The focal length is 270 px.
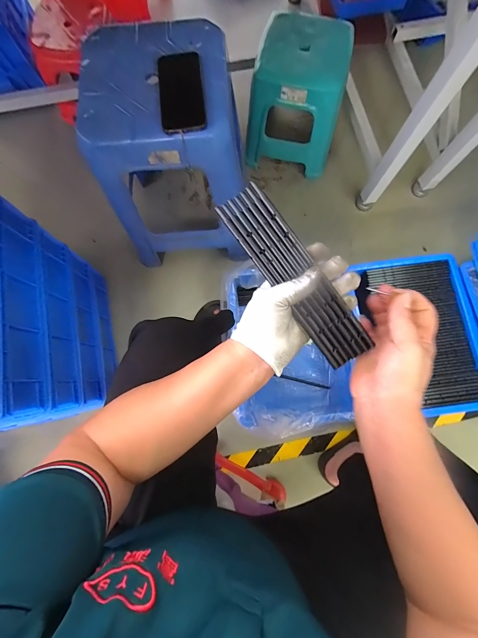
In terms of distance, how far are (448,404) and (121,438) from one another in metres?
0.765

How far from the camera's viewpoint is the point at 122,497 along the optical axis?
29.4 centimetres

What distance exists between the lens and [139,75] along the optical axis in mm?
499

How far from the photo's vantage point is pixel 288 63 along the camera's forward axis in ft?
2.250

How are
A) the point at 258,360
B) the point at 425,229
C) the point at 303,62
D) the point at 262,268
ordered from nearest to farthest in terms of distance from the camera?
the point at 258,360, the point at 262,268, the point at 303,62, the point at 425,229

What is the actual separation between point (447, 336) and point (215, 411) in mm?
723

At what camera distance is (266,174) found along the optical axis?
920mm

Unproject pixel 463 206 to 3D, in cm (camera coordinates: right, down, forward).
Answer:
(72.4, -36.1, 88.4)

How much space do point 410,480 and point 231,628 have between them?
0.621 feet

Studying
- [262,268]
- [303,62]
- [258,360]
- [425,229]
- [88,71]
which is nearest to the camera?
[258,360]

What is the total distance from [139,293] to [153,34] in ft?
1.983

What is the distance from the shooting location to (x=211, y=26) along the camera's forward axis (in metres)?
0.511

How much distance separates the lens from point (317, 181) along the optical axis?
3.018 ft

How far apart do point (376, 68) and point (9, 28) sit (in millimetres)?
1188

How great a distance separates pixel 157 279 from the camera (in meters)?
0.884

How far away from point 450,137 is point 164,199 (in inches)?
34.39

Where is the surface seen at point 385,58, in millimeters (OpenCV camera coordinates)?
(524, -930, 982)

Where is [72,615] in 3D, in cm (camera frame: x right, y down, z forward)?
(-9.4, 16.7, 15.5)

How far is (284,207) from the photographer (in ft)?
2.987

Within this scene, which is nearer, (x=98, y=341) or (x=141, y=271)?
(x=98, y=341)

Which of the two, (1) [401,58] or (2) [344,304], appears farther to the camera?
(1) [401,58]

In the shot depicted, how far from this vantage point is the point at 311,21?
716mm

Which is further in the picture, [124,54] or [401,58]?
[401,58]
